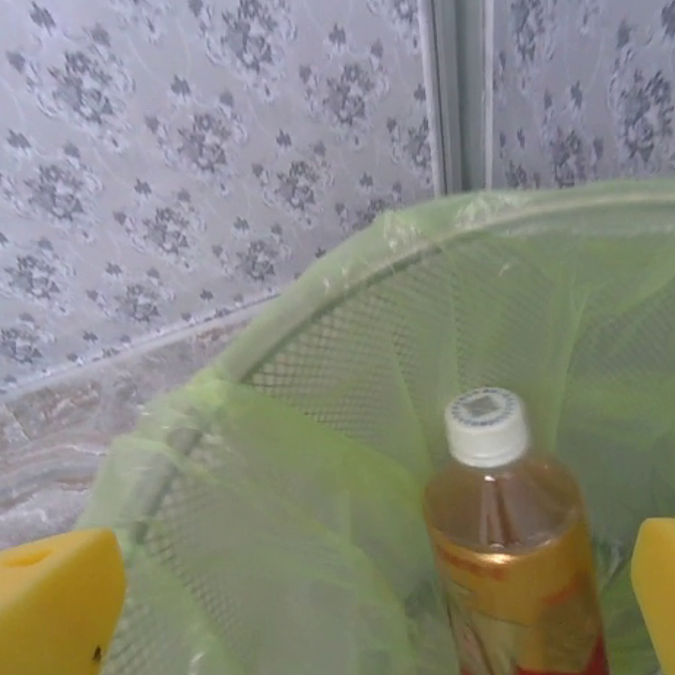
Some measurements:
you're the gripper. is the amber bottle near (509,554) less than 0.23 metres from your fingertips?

yes

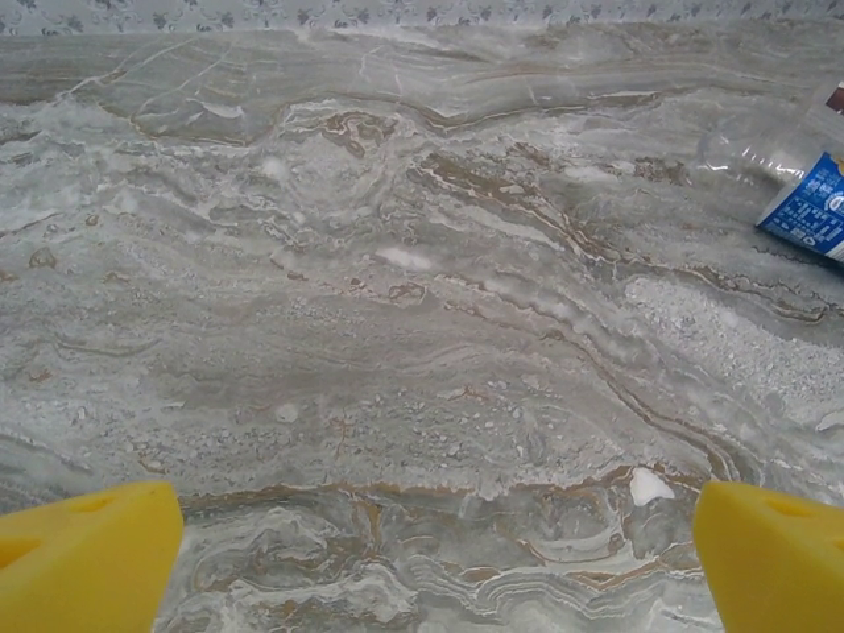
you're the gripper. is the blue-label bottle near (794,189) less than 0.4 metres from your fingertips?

yes

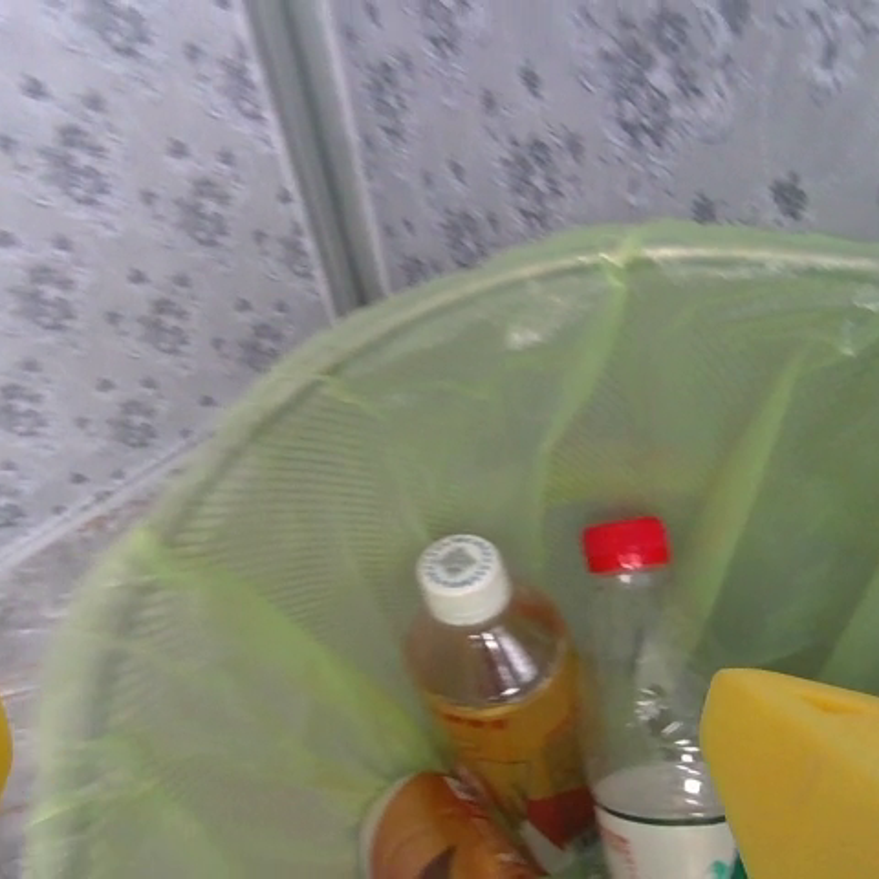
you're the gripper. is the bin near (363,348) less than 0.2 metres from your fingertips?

yes

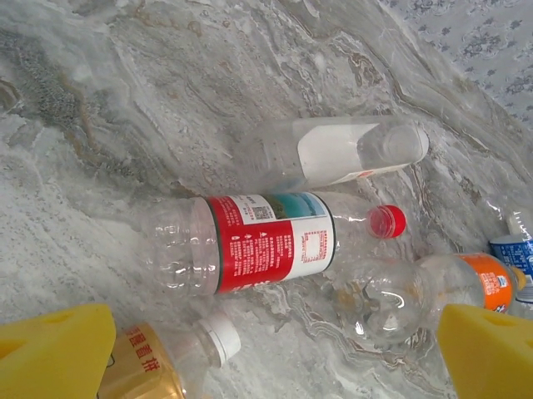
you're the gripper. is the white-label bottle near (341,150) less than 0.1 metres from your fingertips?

no

